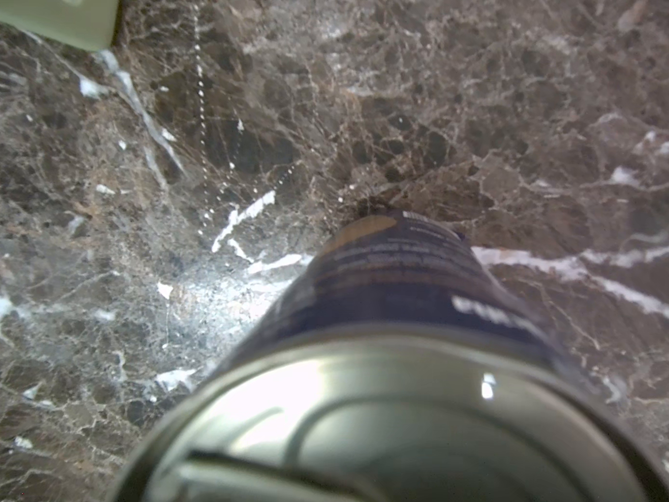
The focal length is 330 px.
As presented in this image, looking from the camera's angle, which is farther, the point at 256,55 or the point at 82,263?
the point at 82,263

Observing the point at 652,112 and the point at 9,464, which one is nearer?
the point at 652,112

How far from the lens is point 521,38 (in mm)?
113

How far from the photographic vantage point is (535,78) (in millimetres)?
115

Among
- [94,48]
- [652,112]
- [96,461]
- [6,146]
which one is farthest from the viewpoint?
[96,461]

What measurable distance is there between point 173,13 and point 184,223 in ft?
0.256

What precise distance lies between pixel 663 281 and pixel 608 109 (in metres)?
0.074

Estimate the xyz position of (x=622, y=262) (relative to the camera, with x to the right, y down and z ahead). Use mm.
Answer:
(124, 5, 124)

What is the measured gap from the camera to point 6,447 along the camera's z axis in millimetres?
201

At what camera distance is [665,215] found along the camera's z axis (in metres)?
0.117

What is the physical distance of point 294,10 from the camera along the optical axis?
0.126m

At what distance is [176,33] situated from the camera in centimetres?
13.6

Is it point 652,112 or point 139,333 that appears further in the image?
point 139,333

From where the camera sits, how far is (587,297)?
0.130 metres

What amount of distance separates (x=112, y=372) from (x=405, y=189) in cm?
16.4

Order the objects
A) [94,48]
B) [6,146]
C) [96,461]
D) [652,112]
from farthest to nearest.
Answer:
[96,461] → [6,146] → [94,48] → [652,112]

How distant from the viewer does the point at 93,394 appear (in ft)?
0.604

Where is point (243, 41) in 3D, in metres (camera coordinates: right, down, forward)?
(-0.035, -0.078, 0.132)

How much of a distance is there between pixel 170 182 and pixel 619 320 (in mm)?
206

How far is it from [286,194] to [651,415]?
0.195 m

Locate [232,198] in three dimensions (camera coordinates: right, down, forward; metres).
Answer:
(-0.043, -0.021, 0.148)

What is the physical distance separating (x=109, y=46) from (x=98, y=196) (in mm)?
58

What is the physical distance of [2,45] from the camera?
0.151 m
